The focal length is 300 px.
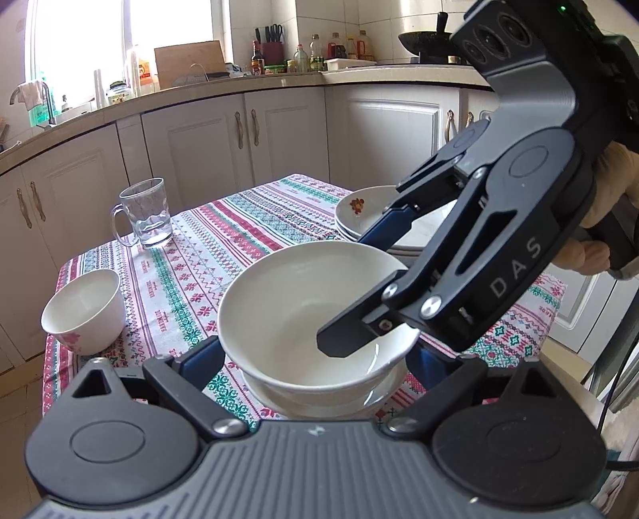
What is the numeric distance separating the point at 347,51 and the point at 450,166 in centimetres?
161.0

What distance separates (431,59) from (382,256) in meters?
1.116

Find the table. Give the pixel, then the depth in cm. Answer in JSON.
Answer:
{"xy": [239, 223], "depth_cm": 48.0}

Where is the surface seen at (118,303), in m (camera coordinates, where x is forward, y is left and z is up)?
(0.258, 0.203, -0.036)

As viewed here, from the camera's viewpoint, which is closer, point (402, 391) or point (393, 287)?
point (393, 287)

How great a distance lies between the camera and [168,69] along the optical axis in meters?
1.045

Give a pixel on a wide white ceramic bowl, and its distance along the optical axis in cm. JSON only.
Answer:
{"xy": [315, 315], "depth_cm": 19.5}

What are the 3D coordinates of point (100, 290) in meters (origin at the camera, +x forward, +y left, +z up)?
(0.288, 0.256, -0.027)

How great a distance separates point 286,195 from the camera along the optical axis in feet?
1.870

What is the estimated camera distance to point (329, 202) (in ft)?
1.721

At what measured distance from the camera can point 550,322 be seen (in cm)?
23.8

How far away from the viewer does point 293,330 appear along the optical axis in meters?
0.188

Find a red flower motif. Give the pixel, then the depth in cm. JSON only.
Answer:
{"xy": [357, 205], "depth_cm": 41.6}

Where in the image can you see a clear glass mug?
(146, 213)

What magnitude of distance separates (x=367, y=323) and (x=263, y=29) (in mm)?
1731

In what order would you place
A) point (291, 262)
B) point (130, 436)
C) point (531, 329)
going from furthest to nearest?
point (531, 329)
point (291, 262)
point (130, 436)

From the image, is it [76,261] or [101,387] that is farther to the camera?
[76,261]

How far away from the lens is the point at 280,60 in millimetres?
1288

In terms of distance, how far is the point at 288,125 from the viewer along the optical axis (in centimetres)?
111.5

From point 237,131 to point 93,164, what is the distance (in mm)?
540

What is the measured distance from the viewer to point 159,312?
0.996 ft
